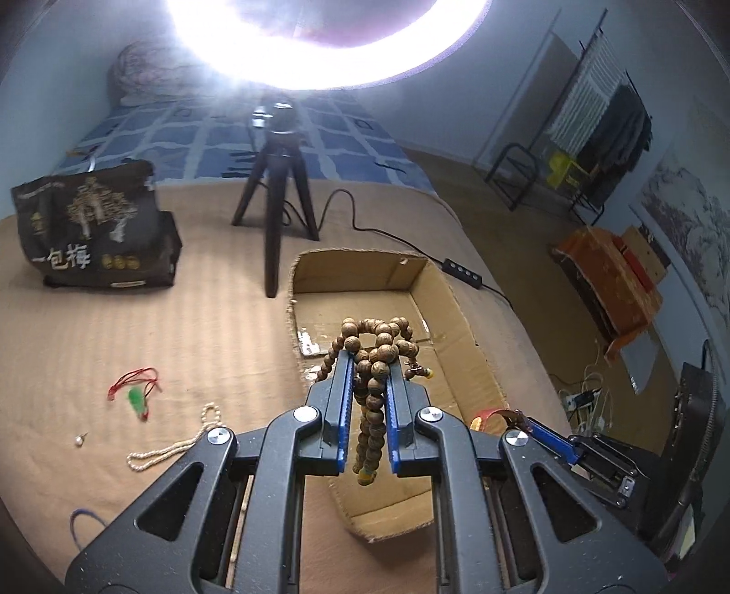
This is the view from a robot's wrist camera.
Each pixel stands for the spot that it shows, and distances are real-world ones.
So how far is the spot at pixel (344, 374) from the spot at pixel (541, 252)? Answer: 163.1 centimeters
The spot at pixel (444, 72) or the spot at pixel (295, 145), farther from camera? Answer: the spot at pixel (444, 72)
Distance, the spot at pixel (516, 104) to the spot at pixel (590, 241)? Answer: 111.6 centimeters
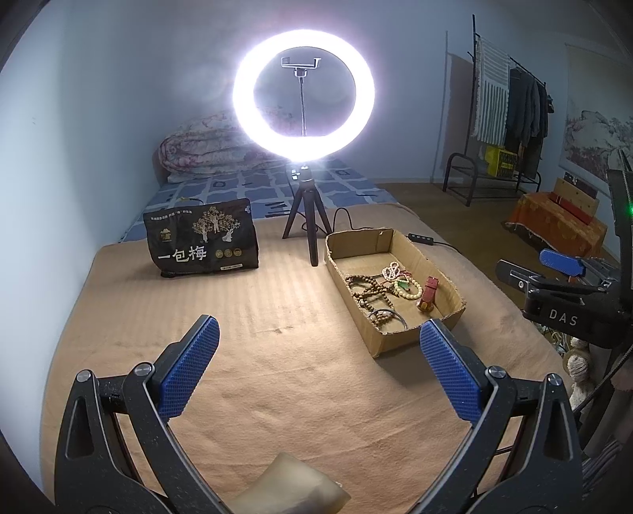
So how far is the spot at pixel (238, 142) from the spot at pixel (260, 291)? Answer: 91.0 centimeters
The spot at pixel (413, 192) or the spot at pixel (360, 234), farther from camera? Answer: the spot at pixel (413, 192)
Distance, the spot at pixel (403, 176) to the spot at pixel (166, 359)? Answer: 223.7 centimeters
